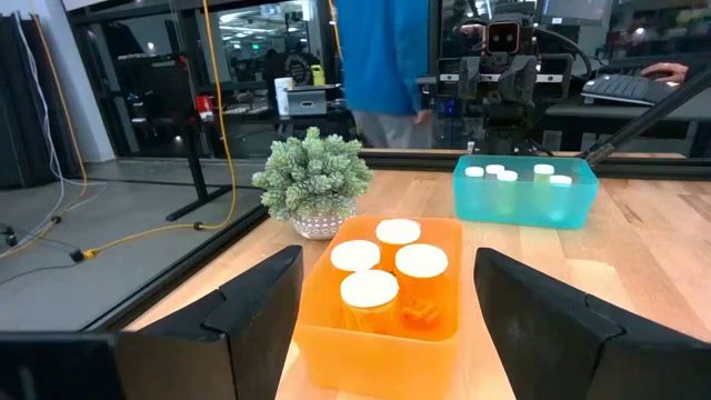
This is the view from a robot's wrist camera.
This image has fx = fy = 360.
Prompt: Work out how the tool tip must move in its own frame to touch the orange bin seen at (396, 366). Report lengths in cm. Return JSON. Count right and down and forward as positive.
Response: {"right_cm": 1.5, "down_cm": 13.5, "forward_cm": 9.8}

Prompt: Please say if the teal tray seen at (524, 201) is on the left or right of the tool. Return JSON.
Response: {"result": "right"}

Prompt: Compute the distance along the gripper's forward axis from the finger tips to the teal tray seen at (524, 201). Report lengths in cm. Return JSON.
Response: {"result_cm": 35.9}

